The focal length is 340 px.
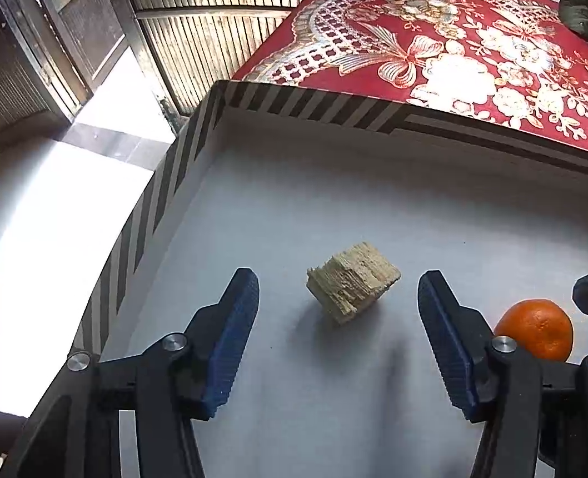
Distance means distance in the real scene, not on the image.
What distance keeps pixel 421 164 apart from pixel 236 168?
0.313ft

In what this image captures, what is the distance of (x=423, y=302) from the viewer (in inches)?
4.41

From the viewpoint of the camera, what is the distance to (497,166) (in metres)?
0.148

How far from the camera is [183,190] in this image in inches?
6.52

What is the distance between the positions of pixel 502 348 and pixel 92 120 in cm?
182.9

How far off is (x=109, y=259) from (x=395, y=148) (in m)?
0.144

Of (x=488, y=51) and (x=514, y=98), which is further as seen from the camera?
(x=488, y=51)

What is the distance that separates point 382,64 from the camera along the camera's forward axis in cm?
20.2

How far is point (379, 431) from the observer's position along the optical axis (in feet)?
0.385

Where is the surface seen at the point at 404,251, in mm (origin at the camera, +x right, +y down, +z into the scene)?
(49, 6, 146)

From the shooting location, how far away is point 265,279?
0.493 feet

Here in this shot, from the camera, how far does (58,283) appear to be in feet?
3.488

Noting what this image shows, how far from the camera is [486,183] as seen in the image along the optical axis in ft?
0.498

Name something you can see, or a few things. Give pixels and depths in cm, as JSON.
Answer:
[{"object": "orange tangerine", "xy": [536, 330], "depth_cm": 9.7}, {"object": "red flowered cloth", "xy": [508, 66], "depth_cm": 19.1}, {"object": "white tray", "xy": [452, 222], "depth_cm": 14.8}, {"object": "beige layered chunk", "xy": [353, 280], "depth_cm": 11.7}]

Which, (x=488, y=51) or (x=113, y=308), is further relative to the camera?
(x=488, y=51)

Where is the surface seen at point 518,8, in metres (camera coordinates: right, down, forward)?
(0.218, -0.225, 0.226)

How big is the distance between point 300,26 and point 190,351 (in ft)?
0.820

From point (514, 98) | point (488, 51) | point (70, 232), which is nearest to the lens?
point (514, 98)
